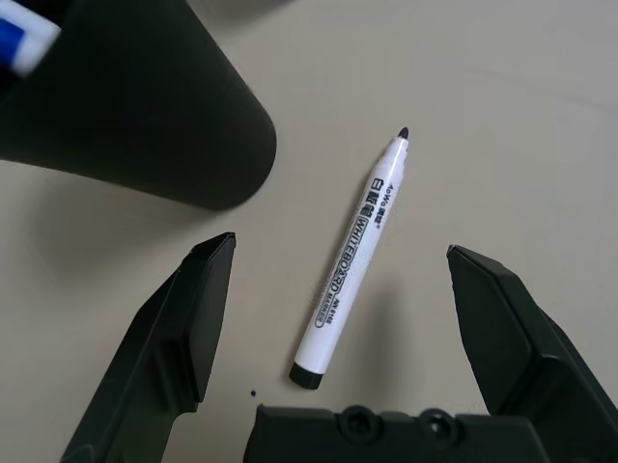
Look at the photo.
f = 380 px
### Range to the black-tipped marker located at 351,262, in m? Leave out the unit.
0.158

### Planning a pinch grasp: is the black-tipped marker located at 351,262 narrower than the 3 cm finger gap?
yes

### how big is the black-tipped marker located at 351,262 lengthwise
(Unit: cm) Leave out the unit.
12.0

